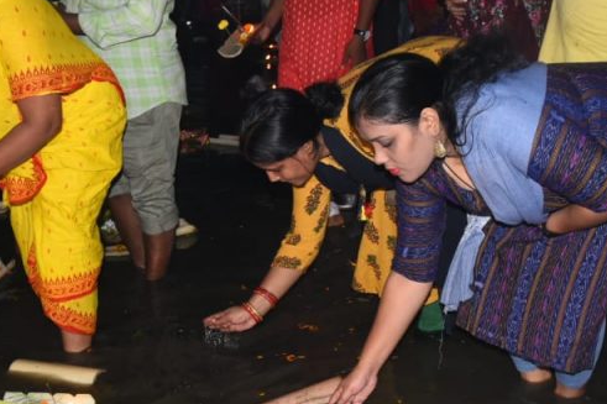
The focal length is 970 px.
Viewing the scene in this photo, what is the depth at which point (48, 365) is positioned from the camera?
3683 millimetres

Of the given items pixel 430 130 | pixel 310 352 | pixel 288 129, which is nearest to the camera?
pixel 430 130

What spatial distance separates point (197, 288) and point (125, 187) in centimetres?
57

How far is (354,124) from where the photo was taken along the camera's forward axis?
8.66 feet

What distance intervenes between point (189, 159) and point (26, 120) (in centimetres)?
289

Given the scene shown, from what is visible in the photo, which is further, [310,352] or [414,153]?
[310,352]

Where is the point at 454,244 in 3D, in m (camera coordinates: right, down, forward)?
(0.55, 0.15, 3.49)

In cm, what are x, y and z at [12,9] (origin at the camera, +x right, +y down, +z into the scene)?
(-100, -67, 337)

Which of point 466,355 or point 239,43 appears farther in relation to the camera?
point 239,43

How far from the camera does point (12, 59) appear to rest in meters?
3.35

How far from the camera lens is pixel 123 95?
12.4 feet

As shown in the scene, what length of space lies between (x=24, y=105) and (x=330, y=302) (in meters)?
1.58

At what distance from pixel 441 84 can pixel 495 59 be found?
175 mm

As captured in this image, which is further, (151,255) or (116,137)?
(151,255)

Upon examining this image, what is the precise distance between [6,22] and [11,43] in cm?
8

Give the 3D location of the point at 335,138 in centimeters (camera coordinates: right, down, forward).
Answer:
(11, -22, 338)

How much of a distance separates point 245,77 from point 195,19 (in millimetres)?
2687

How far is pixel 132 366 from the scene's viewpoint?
3757 mm

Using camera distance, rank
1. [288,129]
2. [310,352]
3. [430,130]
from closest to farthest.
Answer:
[430,130] < [288,129] < [310,352]

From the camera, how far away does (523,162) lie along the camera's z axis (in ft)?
8.91

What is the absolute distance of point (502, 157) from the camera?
272 centimetres

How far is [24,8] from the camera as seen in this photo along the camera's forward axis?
3399mm

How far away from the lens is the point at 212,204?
5.47 m
